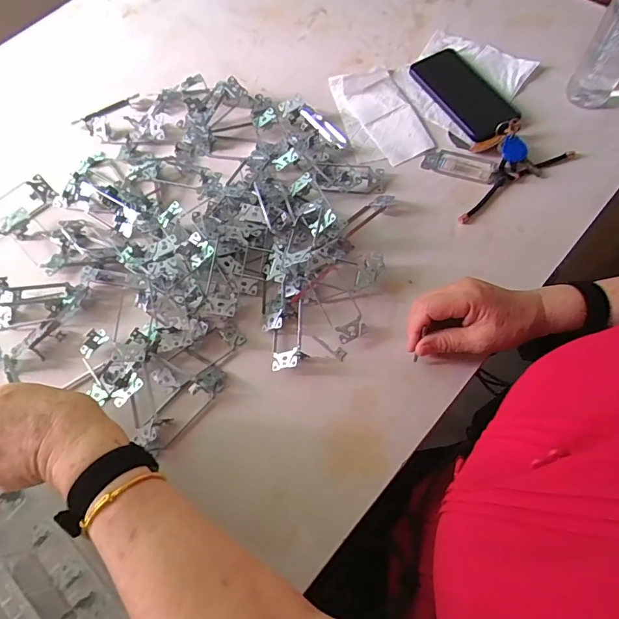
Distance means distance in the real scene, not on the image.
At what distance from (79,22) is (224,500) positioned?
0.777 m

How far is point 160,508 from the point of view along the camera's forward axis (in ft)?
1.025

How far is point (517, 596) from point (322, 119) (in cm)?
58.6

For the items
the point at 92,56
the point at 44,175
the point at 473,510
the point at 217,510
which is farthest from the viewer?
the point at 92,56

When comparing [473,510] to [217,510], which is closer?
[473,510]

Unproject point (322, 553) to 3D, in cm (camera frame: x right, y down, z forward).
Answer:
(1.2, 22.6, 40.6)

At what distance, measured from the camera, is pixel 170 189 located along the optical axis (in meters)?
0.588

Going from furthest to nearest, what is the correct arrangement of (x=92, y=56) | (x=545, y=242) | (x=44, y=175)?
(x=92, y=56) > (x=44, y=175) > (x=545, y=242)

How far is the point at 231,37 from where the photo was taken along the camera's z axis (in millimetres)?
702

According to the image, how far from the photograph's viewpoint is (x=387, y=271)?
523 millimetres

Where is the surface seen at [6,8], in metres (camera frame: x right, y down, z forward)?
(-0.996, -0.989, 1.439)

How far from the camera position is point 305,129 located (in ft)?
2.048

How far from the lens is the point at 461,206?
22.03 inches

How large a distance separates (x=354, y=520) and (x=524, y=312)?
0.261 m

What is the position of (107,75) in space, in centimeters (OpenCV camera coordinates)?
(-30.4, -35.3, 66.1)

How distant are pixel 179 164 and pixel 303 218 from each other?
205 mm

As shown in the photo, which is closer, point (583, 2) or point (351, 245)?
point (351, 245)

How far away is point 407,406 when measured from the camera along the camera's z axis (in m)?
0.459

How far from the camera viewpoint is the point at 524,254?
0.524 meters

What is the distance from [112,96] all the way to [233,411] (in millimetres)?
494

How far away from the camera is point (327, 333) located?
1.630 feet

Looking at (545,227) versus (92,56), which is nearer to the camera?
(545,227)

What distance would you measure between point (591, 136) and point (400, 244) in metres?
0.303
